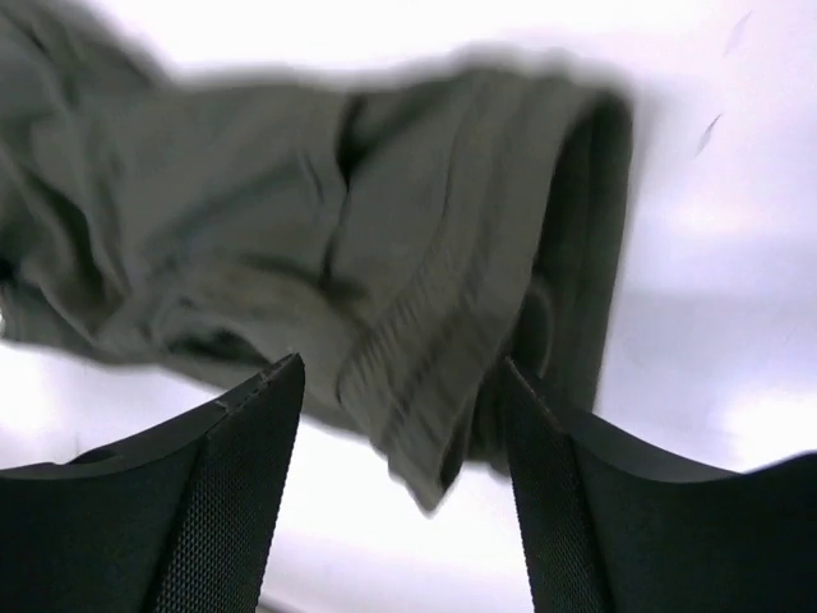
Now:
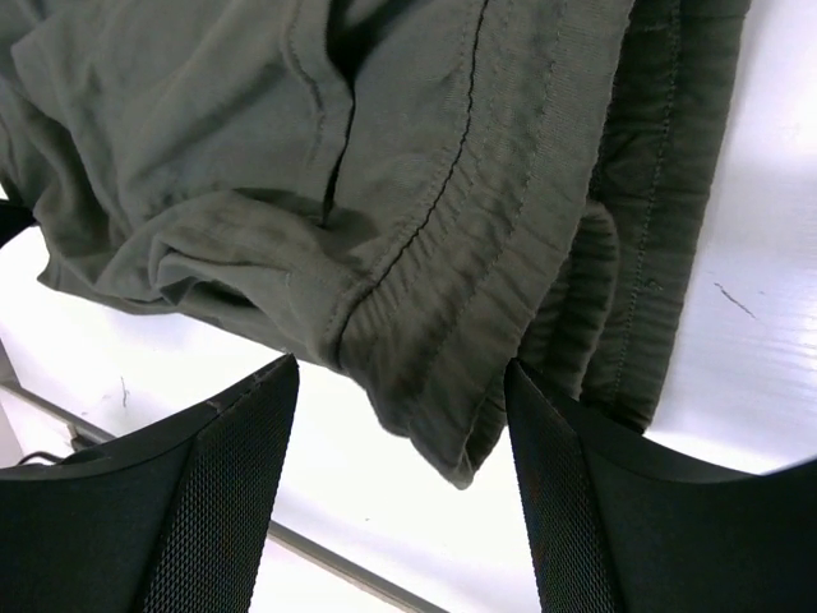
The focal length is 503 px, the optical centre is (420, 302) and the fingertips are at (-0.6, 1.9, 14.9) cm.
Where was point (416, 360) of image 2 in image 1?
[405, 392]
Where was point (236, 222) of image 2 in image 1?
[249, 282]
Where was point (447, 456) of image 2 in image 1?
[427, 467]
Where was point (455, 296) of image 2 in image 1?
[435, 344]
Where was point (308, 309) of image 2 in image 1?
[313, 352]
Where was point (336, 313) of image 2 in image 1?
[338, 355]
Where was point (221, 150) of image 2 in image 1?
[228, 225]
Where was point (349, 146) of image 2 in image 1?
[343, 228]
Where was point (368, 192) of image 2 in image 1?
[361, 263]
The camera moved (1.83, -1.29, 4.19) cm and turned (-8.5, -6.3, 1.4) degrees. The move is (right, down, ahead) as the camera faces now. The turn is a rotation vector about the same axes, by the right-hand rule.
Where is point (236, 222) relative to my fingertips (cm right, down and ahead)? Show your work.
Match in image 1: (249, 282)
Lens distortion: small
Corrected for the turn = (249, 282) rotated by (8.5, 6.3, -1.4) degrees = (305, 211)
Shift in x = 305 - 236 = 69 px
Pixels from centre = 305 - 420 = -115 px
Depth = (focal length * move right - pixels from centre * move ahead) / shift = (503 * 1.83 - (-115) * 4.19) / 69 = (920.49 - (-481.85)) / 69 = 1402.34 / 69 = 20.3 cm
Right of the camera = (x - centre x) * depth / focal length = (236 - 420) * 20.3 / 503 = -7.4 cm
Down from the camera = (y - centre y) * depth / focal length = (222 - 302) * 20.3 / 503 = -3.2 cm
Offset = (right, down, depth) - fingertips = (-7.4, -3.2, 20.3) - (-0.6, 1.9, 14.9) = (-6.8, -5.1, 5.4) cm
Between the fingers? no
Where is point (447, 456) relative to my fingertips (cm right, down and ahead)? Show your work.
Match in image 1: (427, 467)
Lens distortion: small
Corrected for the turn = (427, 467) rotated by (8.5, 6.3, -1.4) degrees = (484, 388)
Shift in y = 388 - 456 = -68 px
Pixels from centre = 388 - 302 = 86 px
Depth = (focal length * move down - pixels from centre * move ahead) / shift = (503 * (-1.29) - 86 * 4.19) / (-68) = (-648.87 - 360.34) / (-68) = -1009.21 / (-68) = 14.8 cm
Right of the camera = (x - centre x) * depth / focal length = (447 - 420) * 14.8 / 503 = 0.8 cm
Down from the camera = (y - centre y) * depth / focal length = (456 - 302) * 14.8 / 503 = 4.5 cm
Offset = (right, down, depth) - fingertips = (0.8, 4.5, 14.8) - (-0.6, 1.9, 14.9) = (1.4, 2.6, -0.1) cm
Between the fingers? maybe
